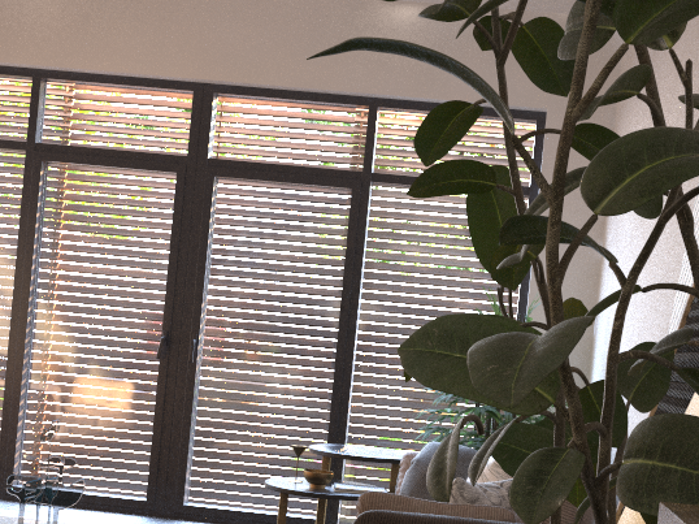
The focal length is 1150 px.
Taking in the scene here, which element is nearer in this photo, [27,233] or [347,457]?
[347,457]

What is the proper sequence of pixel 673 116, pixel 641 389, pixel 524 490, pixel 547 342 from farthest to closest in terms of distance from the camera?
pixel 673 116, pixel 641 389, pixel 524 490, pixel 547 342

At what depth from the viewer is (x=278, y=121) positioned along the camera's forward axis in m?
7.88

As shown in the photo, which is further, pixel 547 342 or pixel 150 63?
pixel 150 63

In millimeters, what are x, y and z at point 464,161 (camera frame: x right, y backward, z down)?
(177, -1776, -152)

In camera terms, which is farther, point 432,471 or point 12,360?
point 12,360

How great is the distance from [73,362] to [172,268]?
95 cm

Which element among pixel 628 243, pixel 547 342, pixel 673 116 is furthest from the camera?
pixel 628 243

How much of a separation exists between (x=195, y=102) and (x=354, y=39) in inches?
277

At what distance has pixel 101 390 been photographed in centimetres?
788

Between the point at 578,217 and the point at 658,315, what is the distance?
3.03 m

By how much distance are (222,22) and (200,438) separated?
2.75 meters

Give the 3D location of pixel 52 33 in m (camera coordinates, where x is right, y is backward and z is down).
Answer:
(-1.95, -7.94, -1.49)

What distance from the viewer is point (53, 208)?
8029 mm

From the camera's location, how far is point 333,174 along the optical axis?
7736 millimetres

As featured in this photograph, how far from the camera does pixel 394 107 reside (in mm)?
7713

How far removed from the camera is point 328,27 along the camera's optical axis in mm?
7711

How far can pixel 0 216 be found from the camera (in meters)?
8.07

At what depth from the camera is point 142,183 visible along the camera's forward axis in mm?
7965

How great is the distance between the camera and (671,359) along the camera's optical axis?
206 cm

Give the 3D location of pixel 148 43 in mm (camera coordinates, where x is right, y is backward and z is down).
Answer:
(-1311, -7851, -1421)

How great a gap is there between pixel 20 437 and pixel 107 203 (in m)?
1.70

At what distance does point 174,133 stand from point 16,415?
218cm
